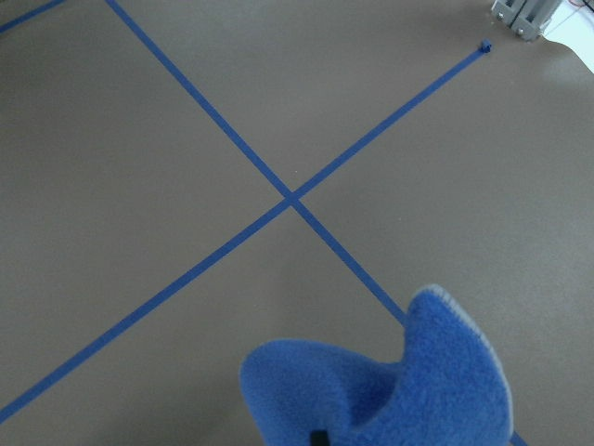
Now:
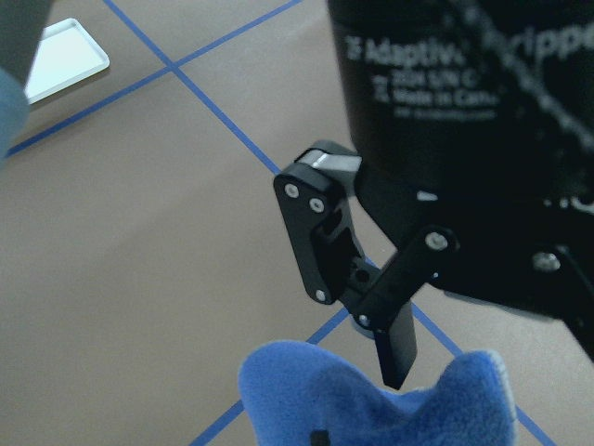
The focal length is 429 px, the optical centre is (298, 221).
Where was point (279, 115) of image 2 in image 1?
[203, 34]
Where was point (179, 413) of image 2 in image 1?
[67, 326]
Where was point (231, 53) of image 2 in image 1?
out of view
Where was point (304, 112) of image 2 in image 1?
[230, 31]
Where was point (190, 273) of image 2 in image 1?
[92, 192]
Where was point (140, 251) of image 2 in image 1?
[43, 169]
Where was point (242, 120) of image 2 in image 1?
[162, 38]
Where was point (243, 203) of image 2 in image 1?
[154, 123]
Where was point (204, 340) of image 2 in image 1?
[99, 257]
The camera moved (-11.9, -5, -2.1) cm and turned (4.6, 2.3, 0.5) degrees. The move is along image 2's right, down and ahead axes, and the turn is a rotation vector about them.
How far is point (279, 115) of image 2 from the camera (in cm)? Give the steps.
Match in image 1: (203, 34)
Lens distortion: small
Corrected for the turn = (203, 34) rotated by (-4.6, -2.3, -0.5) degrees = (187, 73)
Disparity in x = 187 - 279 = -92 px
Pixels from centre = 187 - 298 = -111 px
Depth = (focal length · move right - pixels from centre · move ahead) / disparity = (429 · (-11.9) - (-111) · (-2.1)) / (-92) = (-5105.1 - 233.1) / (-92) = -5338.2 / (-92) = 58.0 cm
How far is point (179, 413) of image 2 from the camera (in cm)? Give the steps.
Match in image 1: (67, 326)
Lens distortion: small
Corrected for the turn = (67, 326) rotated by (-4.6, -2.3, -0.5) degrees = (40, 368)
Disparity in x = 40 - 179 = -139 px
Pixels from centre = 40 - 298 = -258 px
Depth = (focal length · move right - pixels from centre · move ahead) / disparity = (429 · (-11.9) - (-258) · (-2.1)) / (-139) = (-5105.1 - 541.8) / (-139) = -5646.9 / (-139) = 40.6 cm
